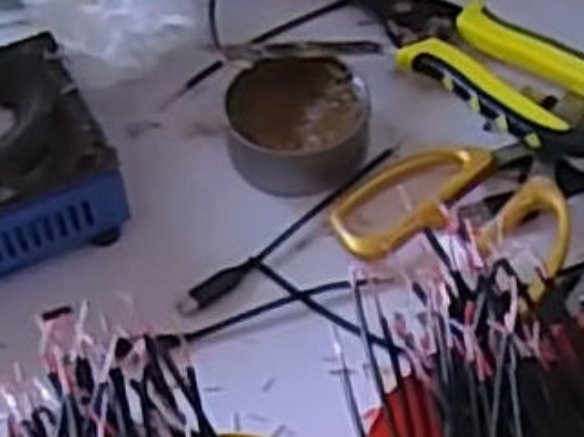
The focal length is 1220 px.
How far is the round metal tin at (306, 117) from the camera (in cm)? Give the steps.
Endpoints: (225, 126), (370, 126)
Physical size ~ 6.4 cm
Size in pixels = 370 - 225 = 145 px
Distance = focal length * physical size / size in pixels = 1220 * 6.4 / 145 = 53.8 cm
